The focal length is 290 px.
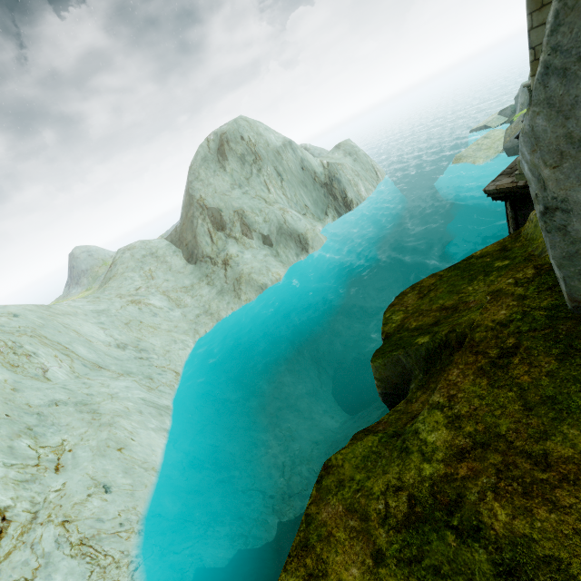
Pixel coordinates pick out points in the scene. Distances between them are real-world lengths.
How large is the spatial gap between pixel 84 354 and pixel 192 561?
37.2 feet

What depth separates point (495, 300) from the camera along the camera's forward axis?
134 inches

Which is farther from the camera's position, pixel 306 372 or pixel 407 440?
pixel 306 372

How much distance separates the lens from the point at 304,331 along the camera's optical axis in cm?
2342

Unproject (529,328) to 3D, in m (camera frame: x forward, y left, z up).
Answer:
(2.88, -2.37, -0.37)

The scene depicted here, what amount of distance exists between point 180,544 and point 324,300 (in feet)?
59.0

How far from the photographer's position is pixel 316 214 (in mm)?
32125

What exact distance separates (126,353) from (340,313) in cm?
1626

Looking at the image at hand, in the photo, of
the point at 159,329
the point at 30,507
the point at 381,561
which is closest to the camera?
the point at 381,561

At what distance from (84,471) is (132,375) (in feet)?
19.7

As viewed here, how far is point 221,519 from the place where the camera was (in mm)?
12102

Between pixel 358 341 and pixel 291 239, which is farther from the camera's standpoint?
pixel 291 239

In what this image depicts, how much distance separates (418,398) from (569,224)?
2990 millimetres

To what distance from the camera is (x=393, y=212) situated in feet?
117

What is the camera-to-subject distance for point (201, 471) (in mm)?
13781

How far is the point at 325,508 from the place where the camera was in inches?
115

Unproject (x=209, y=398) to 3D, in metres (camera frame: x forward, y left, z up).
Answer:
(18.20, 5.09, -6.74)

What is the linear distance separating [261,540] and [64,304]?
18520mm

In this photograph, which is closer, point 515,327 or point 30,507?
point 515,327

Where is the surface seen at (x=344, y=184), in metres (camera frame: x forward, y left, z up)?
(32.41, -6.03, 11.80)

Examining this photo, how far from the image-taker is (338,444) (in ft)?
50.8

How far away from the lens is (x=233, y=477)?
46.7 ft

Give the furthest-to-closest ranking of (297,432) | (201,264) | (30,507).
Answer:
(201,264) → (297,432) → (30,507)
